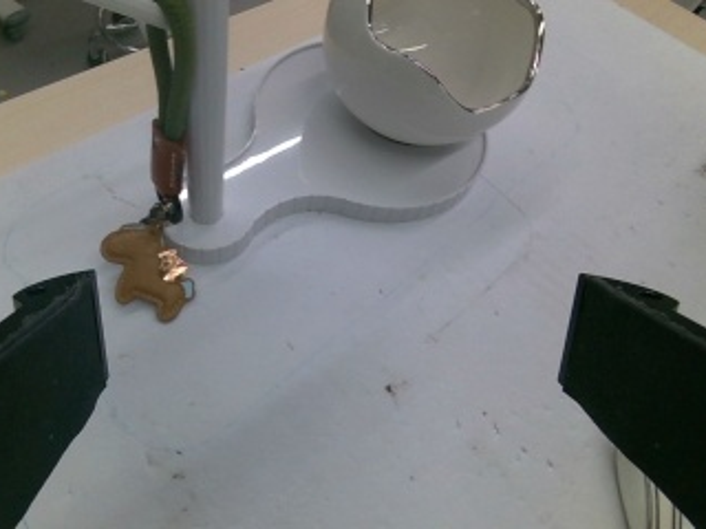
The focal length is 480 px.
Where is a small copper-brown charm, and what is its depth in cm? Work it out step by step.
Location: (155, 281)
Endpoints: (130, 226), (166, 321)
Apparent size = √((166 − 130)² + (321 − 226)²) = 102 px
True size ≈ 5.6 cm
Depth = focal length × true size ÷ apparent size = 480 × 5.6 ÷ 102 = 26.4 cm
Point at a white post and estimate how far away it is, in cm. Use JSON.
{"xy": [201, 159], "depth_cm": 22.9}
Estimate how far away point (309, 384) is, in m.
0.247
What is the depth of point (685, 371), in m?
0.070
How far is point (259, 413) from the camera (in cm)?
23.6
